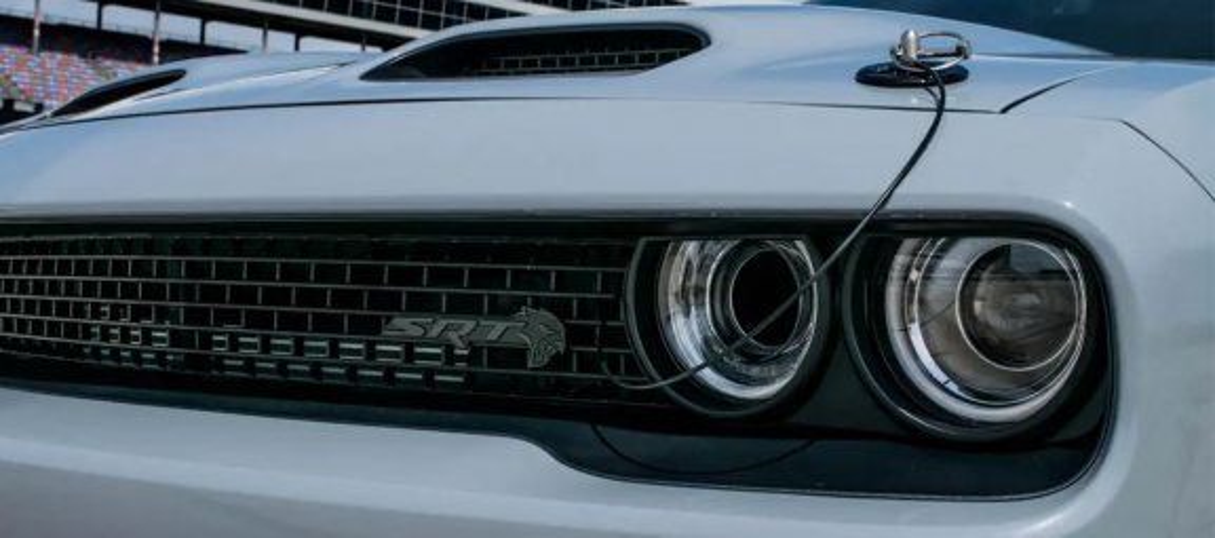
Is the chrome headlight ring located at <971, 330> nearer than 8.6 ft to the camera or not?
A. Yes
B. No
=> A
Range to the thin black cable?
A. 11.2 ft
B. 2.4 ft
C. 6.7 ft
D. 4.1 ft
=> D
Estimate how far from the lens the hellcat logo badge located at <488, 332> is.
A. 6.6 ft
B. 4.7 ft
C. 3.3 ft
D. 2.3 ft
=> B
